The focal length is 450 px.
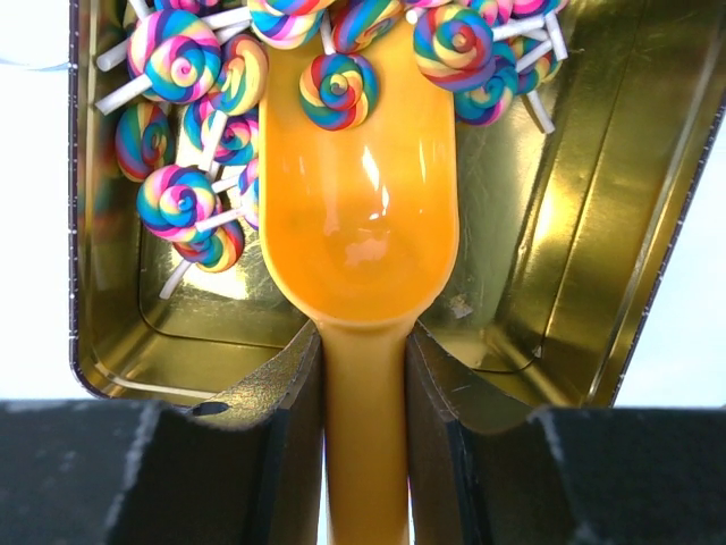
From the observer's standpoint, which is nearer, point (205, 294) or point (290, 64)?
point (290, 64)

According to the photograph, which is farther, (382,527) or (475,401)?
(382,527)

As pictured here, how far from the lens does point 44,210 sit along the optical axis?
0.167 meters

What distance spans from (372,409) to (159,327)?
10.3 cm

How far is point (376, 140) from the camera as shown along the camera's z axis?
142 mm

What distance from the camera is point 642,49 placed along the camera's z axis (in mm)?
155

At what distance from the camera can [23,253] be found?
169 millimetres

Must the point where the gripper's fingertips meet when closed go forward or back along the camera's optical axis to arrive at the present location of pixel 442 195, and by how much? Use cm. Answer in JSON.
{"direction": "back", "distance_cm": 1.8}

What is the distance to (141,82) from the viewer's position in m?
0.127

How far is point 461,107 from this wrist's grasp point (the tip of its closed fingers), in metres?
0.081

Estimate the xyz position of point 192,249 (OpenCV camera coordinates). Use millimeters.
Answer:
(-64, -9, 160)

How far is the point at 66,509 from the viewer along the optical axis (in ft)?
0.099

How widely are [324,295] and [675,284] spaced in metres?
0.185

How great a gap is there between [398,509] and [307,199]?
0.303 ft

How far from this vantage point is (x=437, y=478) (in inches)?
2.70

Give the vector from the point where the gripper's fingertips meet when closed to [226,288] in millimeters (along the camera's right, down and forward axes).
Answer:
(-57, -11, 33)

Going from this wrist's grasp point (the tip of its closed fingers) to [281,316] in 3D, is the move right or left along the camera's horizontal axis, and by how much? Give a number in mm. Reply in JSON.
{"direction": "left", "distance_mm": 35}

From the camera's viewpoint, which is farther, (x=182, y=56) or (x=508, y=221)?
(x=508, y=221)

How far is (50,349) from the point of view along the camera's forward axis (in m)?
0.177

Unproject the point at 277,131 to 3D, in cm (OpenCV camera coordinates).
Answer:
(-2.8, -4.5, 13.8)

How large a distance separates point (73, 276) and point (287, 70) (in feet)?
0.292

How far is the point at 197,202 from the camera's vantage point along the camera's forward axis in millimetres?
154

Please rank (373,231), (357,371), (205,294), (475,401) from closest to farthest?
(475,401) < (357,371) < (373,231) < (205,294)

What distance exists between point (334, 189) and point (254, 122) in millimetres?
39

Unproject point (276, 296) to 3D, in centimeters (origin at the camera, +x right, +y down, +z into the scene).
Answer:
(-3.8, 0.9, 18.5)

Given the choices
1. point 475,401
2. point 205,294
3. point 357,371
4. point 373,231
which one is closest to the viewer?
point 475,401

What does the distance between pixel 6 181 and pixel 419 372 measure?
170 millimetres
